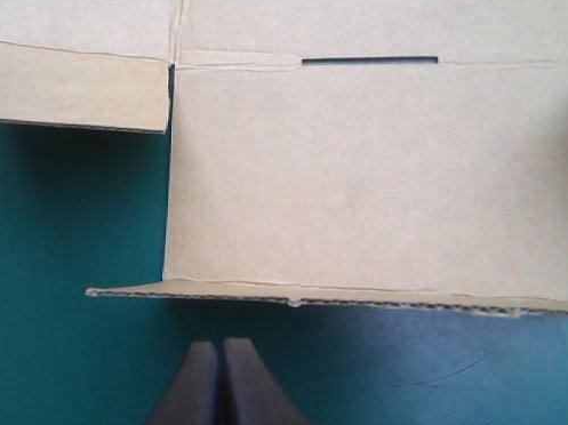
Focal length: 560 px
How deep is the box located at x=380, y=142 relative to the fingertips, in the gripper's pointing direction? Answer in inches. Leave out the unit. -> 5.9
From the wrist cam's point of view, where is the box relative to the gripper's aim, horizontally and vertically? Answer in inches. Leave out the unit. Use signs: + is right and down. -> (2.9, -0.8)
